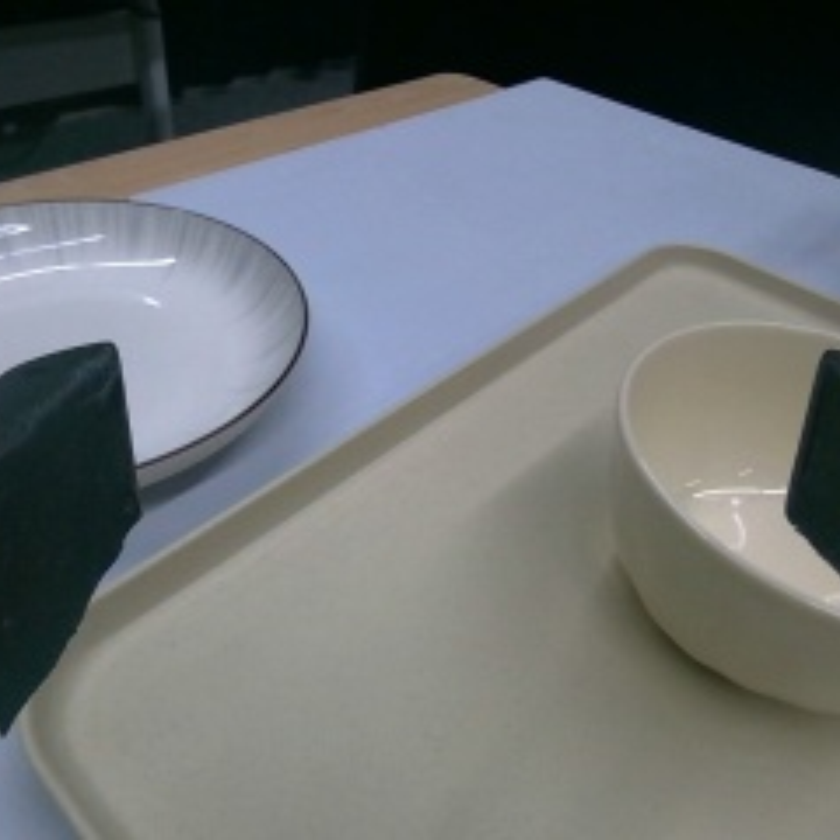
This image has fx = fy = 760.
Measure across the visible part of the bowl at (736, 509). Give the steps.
Actual size ≈ 11.4 cm
Edge pixels: (711, 326), (787, 700)
Apparent size = √((787 - 711)² + (700 - 326)²) = 382 px
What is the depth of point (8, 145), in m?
1.878
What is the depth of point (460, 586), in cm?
23.5
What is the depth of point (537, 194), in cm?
46.7
